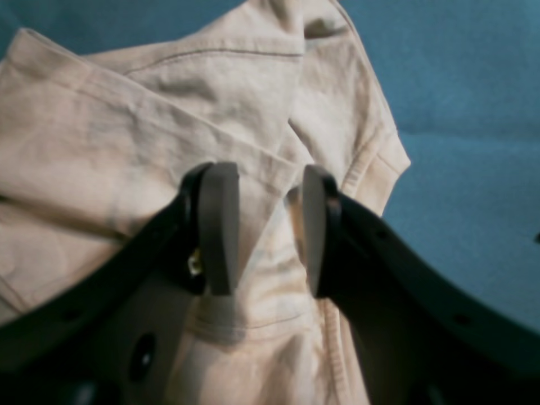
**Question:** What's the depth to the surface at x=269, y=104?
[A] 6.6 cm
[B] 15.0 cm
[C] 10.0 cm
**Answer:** [B] 15.0 cm

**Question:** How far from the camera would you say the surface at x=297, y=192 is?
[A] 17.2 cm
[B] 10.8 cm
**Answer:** [A] 17.2 cm

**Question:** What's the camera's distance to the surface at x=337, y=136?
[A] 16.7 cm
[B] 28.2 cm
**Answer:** [A] 16.7 cm

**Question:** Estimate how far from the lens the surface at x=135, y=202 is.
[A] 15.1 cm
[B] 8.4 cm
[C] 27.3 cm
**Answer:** [A] 15.1 cm

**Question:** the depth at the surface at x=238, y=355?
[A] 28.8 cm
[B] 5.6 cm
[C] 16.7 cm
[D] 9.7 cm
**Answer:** [C] 16.7 cm

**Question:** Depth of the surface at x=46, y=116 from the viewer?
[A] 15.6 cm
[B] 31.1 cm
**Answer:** [A] 15.6 cm

